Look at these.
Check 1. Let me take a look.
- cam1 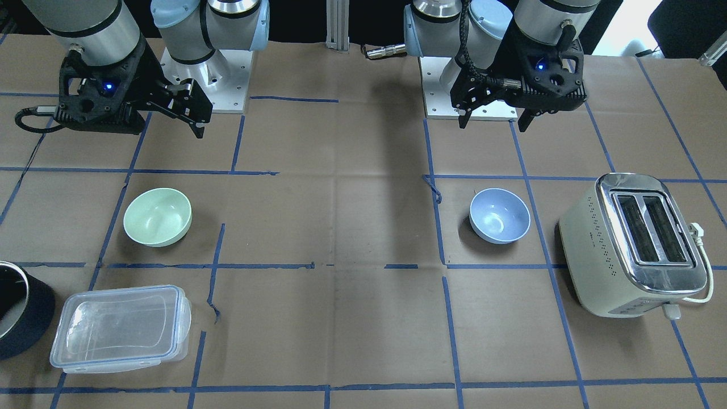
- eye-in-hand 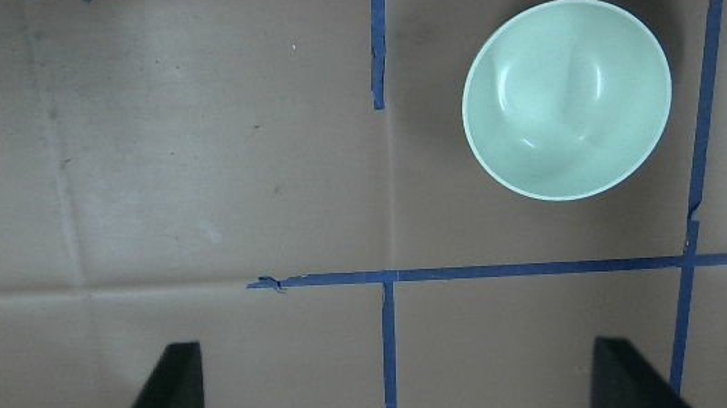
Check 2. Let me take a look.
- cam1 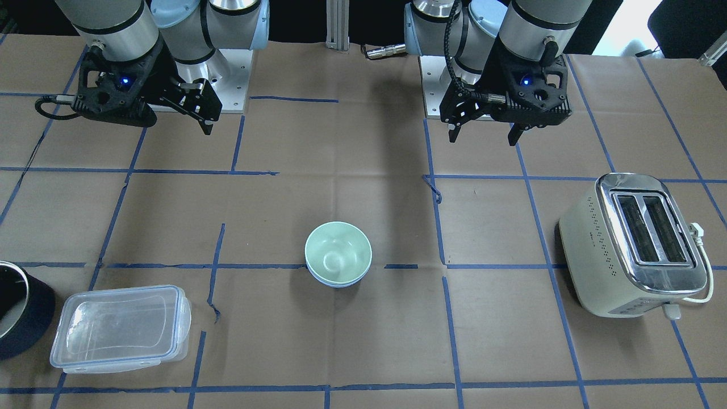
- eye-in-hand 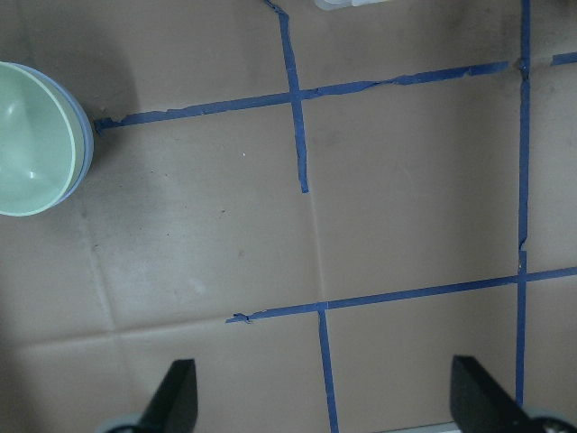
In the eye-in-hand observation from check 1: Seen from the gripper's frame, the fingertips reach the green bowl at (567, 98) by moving 14.8 cm to the right, 4.8 cm up and 31.1 cm forward.
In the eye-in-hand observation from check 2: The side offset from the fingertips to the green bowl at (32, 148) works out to 27.7 cm to the left.
